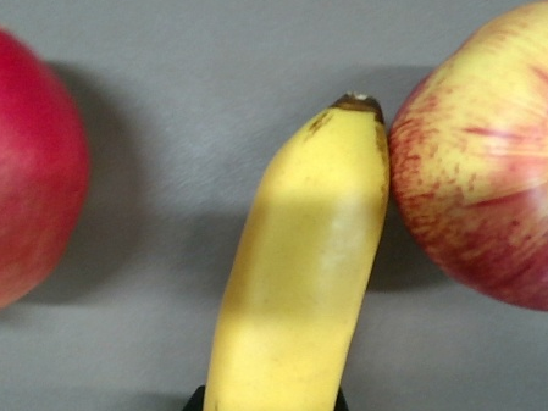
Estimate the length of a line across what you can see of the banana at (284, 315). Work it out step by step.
Physical span ≈ 3.6 cm
Opposite edges: (222, 302), (353, 331)
Apparent span = √((353 - 222)² + (331 - 302)²) = 134 px
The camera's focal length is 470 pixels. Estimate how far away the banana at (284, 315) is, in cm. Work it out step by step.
Depth = focal length × physical span / apparent span = 470 × 3.6 / 134 = 12.6 cm
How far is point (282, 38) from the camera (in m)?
0.155
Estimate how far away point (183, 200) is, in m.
0.157
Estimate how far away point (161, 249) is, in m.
0.158
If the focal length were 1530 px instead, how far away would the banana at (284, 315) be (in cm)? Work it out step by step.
Depth = focal length × physical span / apparent span = 1530 × 3.6 / 134 = 41.1 cm
